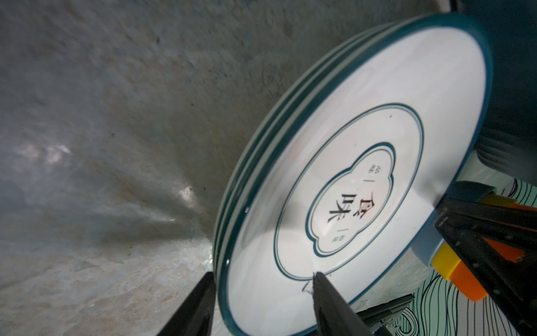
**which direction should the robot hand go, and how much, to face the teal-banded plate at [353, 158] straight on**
Right 5.1 centimeters; up 4.7 centimeters.

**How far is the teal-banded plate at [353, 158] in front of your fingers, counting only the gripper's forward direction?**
3.6 centimeters.

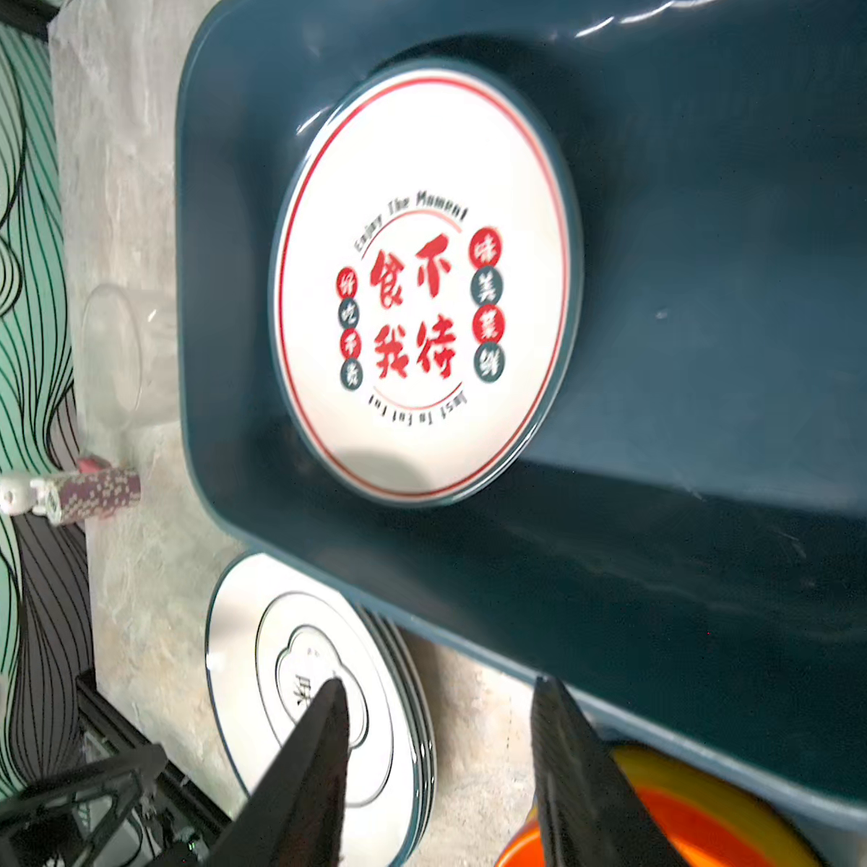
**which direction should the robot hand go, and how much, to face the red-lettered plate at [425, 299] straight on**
Left 0.3 centimeters; up 3.2 centimeters.

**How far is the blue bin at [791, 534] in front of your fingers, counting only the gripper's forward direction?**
7.9 centimeters.

